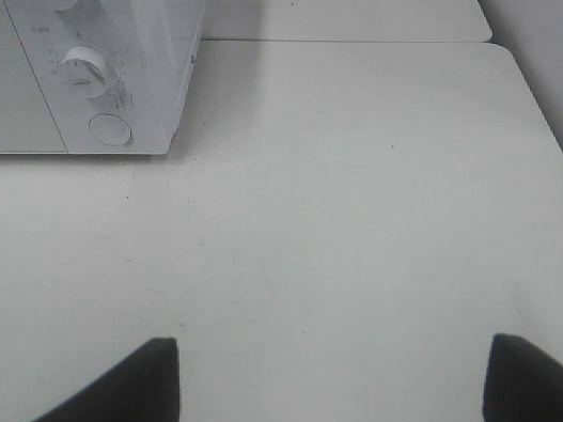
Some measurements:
offset to the white knob at (88,72), gripper frame - left by 18.6 centimeters, up by 4.2 centimeters and forward by 34.5 centimeters
end effector advance needed to reach the round button at (109,128) - 39.1 centimeters
the round button at (109,128) left/right of gripper - left
